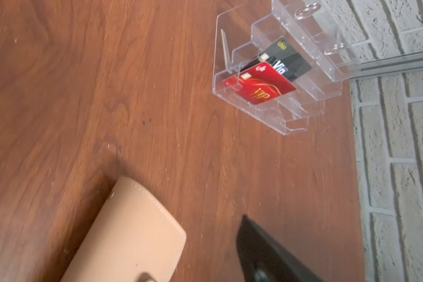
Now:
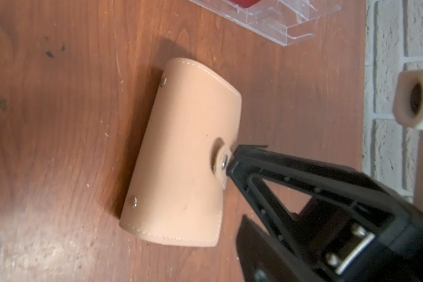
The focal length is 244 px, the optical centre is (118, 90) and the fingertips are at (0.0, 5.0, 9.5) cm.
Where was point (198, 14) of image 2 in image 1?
[223, 106]
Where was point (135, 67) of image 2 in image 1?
[186, 137]
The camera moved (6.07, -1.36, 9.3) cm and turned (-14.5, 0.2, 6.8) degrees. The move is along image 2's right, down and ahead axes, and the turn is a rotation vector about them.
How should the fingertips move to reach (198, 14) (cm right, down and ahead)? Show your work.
Same point in image 1: (223, 106)
Lens distortion: small
Without the rotation = (223, 106) rotated by (14.5, -0.2, -6.8) degrees = (222, 31)
Parallax in x = 222 - 198 = 24 px
Pixels from centre = 222 - 118 = 104 px
Depth = (focal length × move right - pixels from centre × move ahead) / parallax = (244 × 6.07 - 104 × 9.3) / 24 = (1481.08 - 967.2) / 24 = 513.88 / 24 = 21.4 cm
Right of the camera ≈ 7.0 cm
Down from the camera ≈ -6.2 cm
Offset = (right, down, depth) - fingertips = (7.0, -6.2, 21.4) - (0.0, 5.0, 9.5) = (7.0, -11.2, 11.9) cm
Would closing now pinch that exact spot? no
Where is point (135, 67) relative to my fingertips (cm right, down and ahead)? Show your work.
Same point in image 1: (186, 137)
Lens distortion: small
Without the rotation = (186, 137) rotated by (14.5, -0.2, -6.8) degrees = (186, 67)
Parallax in x = 186 - 135 = 51 px
Pixels from centre = 186 - 118 = 68 px
Depth = (focal length × move right - pixels from centre × move ahead) / parallax = (244 × 6.07 - 68 × 9.3) / 51 = (1481.08 - 632.4) / 51 = 848.68 / 51 = 16.6 cm
Right of the camera ≈ 1.2 cm
Down from the camera ≈ -1.4 cm
Offset = (right, down, depth) - fingertips = (1.2, -1.4, 16.6) - (0.0, 5.0, 9.5) = (1.2, -6.4, 7.1) cm
Would closing now pinch that exact spot? no
